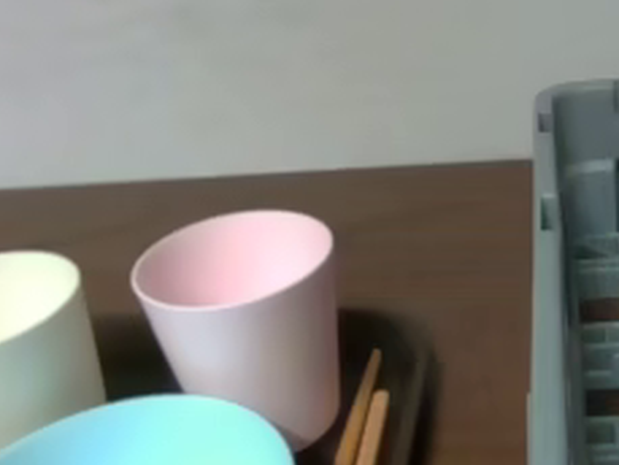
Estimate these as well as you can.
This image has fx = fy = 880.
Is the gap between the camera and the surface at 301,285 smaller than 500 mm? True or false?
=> true
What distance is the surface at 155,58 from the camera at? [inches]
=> around 25.5 in
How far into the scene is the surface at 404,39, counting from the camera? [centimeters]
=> around 59.7 cm
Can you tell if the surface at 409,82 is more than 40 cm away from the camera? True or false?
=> true
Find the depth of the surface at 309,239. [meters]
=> around 0.375 m
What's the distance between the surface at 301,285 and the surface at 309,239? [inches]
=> around 1.5 in
